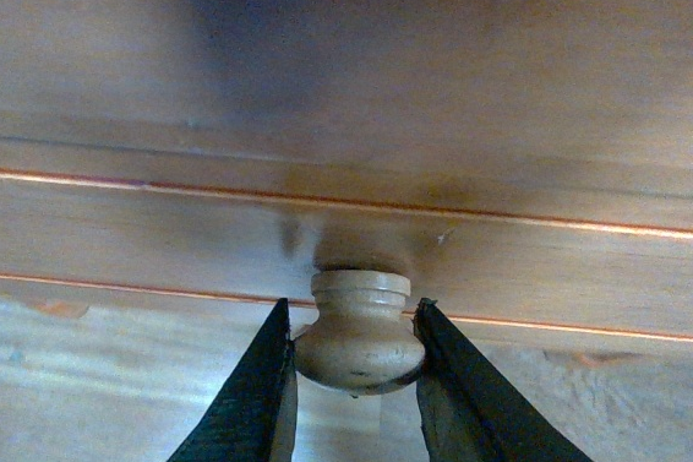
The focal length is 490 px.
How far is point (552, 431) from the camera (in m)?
0.065
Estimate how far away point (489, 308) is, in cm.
10.4
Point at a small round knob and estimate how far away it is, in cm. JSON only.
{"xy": [359, 349], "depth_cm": 8.0}
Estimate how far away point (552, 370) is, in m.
0.394
